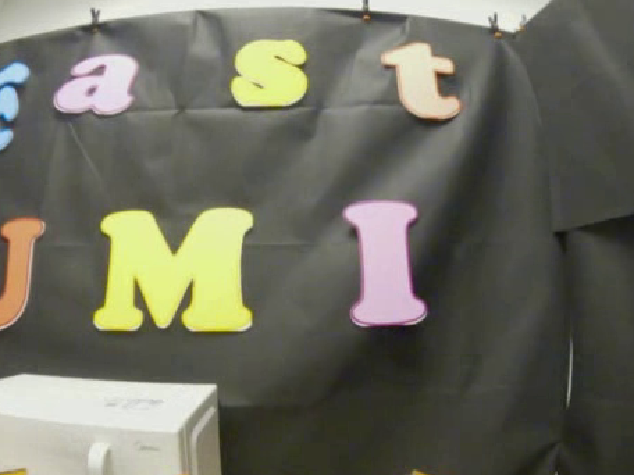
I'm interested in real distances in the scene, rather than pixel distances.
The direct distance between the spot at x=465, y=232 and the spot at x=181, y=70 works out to 840 mm.
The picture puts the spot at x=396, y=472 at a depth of 832 mm.
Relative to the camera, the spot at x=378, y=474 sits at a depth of 831 mm.
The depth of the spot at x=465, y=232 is 978 mm.
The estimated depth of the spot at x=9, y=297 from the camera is 859 mm.
